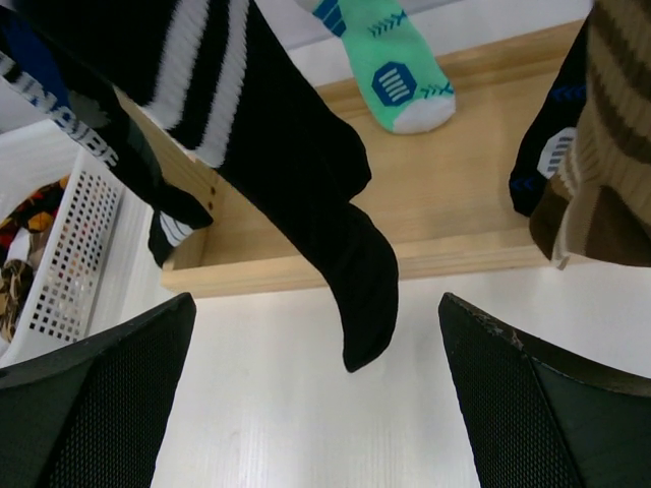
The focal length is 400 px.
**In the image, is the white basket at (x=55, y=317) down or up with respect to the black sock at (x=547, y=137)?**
down

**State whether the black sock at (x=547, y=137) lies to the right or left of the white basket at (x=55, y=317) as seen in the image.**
right

